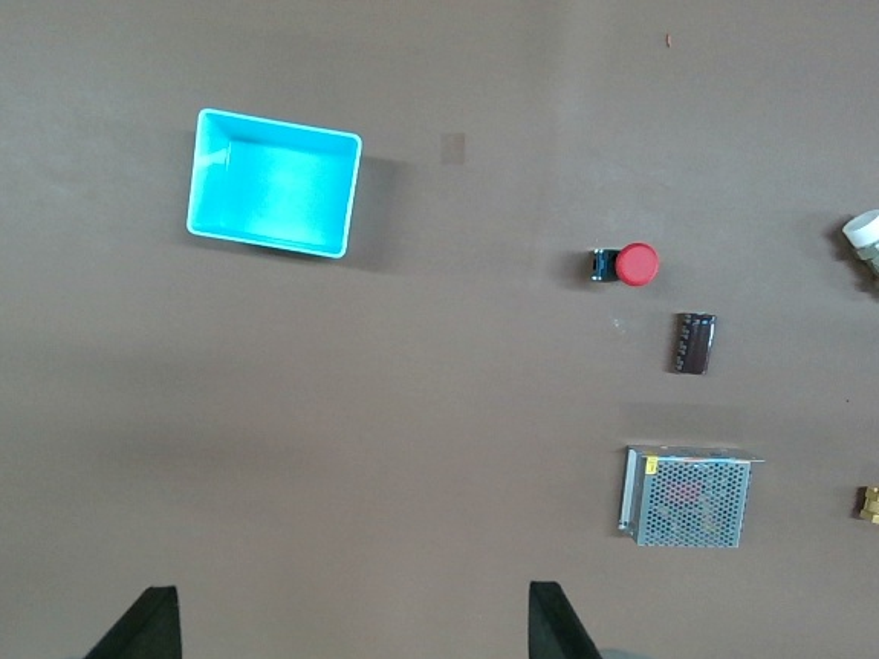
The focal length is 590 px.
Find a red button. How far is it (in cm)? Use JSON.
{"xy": [636, 266], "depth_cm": 52.9}
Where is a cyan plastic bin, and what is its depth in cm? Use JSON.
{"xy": [272, 179], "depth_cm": 58.7}
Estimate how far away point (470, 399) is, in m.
0.622
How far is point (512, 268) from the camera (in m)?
0.600
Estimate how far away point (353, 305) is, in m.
0.604
